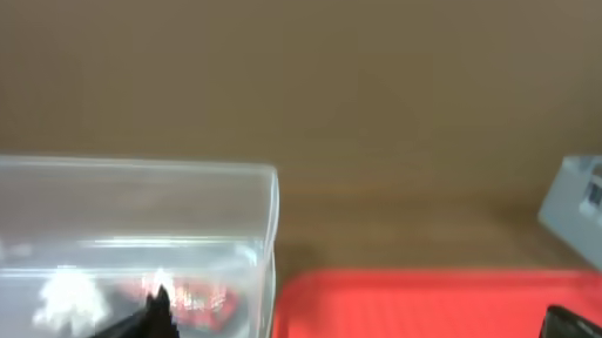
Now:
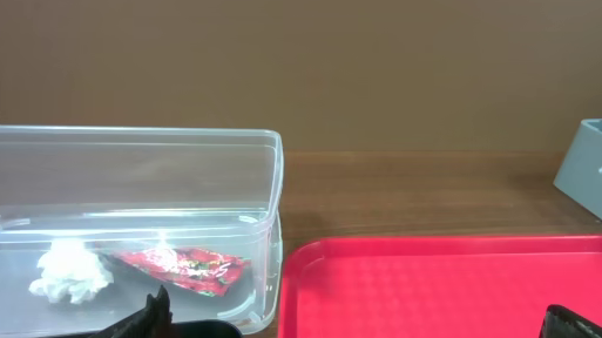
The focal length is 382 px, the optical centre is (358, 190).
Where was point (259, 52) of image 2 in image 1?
[258, 88]
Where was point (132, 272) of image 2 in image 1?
[130, 304]
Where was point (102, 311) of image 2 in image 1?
out of view
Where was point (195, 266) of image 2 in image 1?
[192, 300]
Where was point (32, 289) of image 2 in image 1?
[34, 321]
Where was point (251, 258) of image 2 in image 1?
[246, 292]
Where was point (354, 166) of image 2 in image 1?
[347, 197]
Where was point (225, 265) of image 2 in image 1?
[221, 300]
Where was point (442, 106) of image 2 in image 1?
[432, 141]
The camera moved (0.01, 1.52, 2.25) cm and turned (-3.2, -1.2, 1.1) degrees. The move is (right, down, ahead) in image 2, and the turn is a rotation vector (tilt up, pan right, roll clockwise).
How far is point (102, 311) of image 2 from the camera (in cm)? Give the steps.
Same point in image 1: out of view, so can't triangulate
Estimated depth ≈ 30.3 cm
